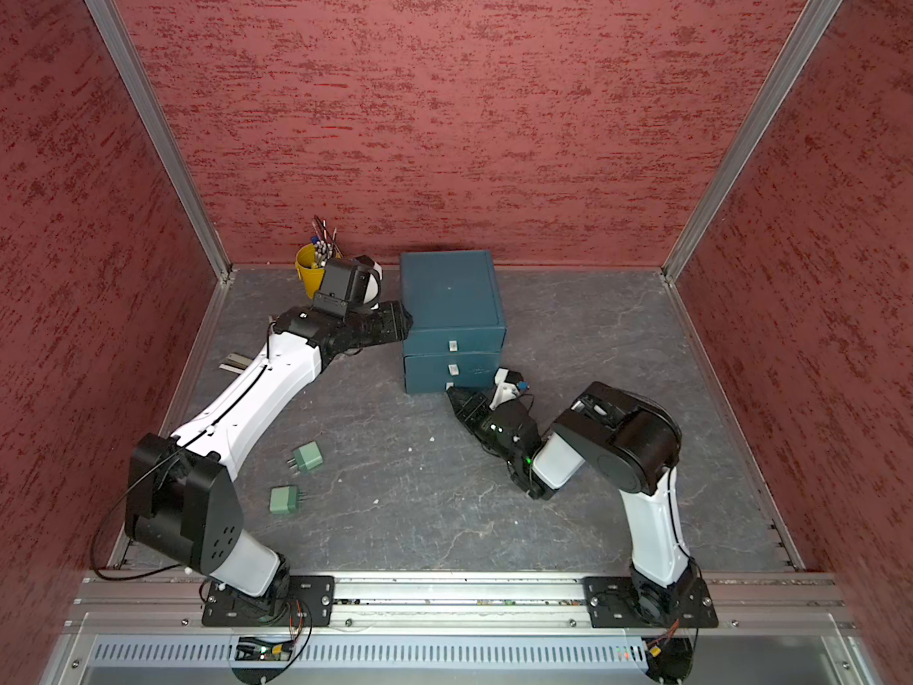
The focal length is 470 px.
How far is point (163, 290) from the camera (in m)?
0.998
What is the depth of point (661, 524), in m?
0.589
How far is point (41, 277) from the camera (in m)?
0.682
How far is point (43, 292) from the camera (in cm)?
68.8
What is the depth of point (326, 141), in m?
0.987
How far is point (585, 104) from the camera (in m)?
0.923
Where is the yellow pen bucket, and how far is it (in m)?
(304, 256), 1.130 m
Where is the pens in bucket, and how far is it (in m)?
(326, 247), 1.030 m
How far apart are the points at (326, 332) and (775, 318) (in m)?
0.871
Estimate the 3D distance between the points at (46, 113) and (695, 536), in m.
1.248
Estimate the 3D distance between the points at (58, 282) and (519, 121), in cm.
85.4
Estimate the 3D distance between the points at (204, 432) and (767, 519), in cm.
96.4
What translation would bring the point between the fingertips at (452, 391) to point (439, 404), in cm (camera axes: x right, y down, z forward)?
-2.6, 3.0, 1.8
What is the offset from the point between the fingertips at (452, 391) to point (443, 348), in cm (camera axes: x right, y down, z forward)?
-2.3, -9.8, -11.1
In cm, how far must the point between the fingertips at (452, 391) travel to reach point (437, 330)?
19.1
